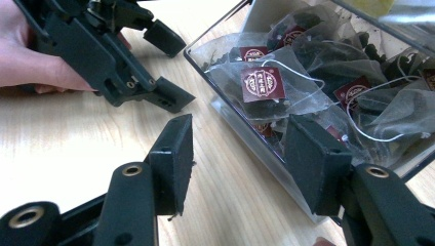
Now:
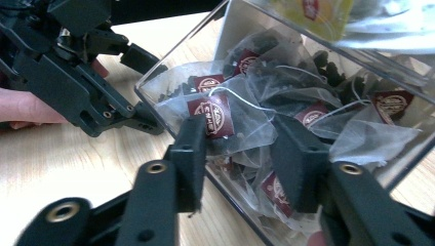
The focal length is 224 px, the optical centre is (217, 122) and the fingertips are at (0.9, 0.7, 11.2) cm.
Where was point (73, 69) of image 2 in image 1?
[100, 36]
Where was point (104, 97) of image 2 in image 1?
[127, 68]
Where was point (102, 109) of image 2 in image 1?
[125, 79]
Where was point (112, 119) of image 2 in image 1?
[135, 90]
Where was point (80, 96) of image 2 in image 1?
[106, 64]
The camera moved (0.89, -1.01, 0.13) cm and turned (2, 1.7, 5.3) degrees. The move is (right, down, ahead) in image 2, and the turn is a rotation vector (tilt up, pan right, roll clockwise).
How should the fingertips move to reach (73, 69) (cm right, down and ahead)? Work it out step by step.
Same point in image 1: (100, 36)
Lens distortion: small
Without the rotation = (100, 36) rotated by (-2, -1.7, -5.3) degrees = (86, 55)
Parallax in y = 55 - 69 = -14 px
Pixels from centre = 55 - 122 = -67 px
Depth = (focal length · move down - pixels from centre · move ahead) / parallax = (224 · (-1.01) - (-67) · 0.13) / (-14) = (-226.24 - (-8.71)) / (-14) = -217.53 / (-14) = 15.5 cm
Right of the camera ≈ -10.1 cm
Down from the camera ≈ -3.8 cm
Offset = (right, down, depth) - fingertips = (-10.1, -3.8, 15.5) - (0.9, 0.7, 11.2) = (-11.0, -4.5, 4.3) cm
Would the fingertips close on that exact spot? no
